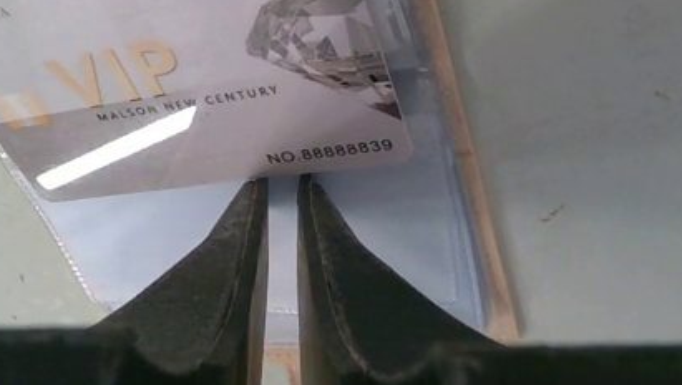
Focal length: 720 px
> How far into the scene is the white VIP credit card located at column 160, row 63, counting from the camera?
approx. 13 cm
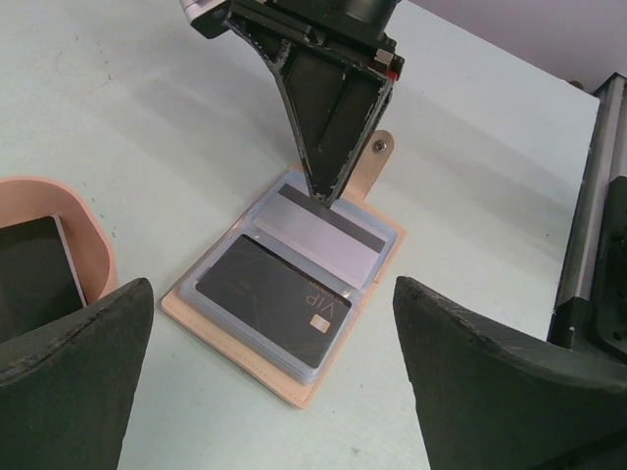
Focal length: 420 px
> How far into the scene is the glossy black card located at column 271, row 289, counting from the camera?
approx. 26 cm
